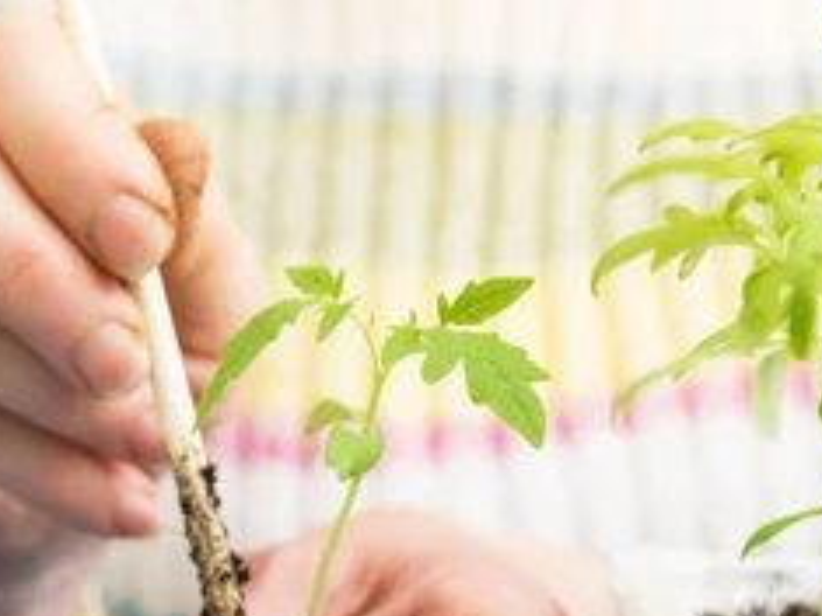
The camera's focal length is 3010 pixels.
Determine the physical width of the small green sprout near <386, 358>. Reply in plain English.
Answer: The small green sprout near <386, 358>: about 6.3 cm.
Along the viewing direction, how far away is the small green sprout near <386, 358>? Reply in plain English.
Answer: The camera is 53.3 cm from the small green sprout near <386, 358>.
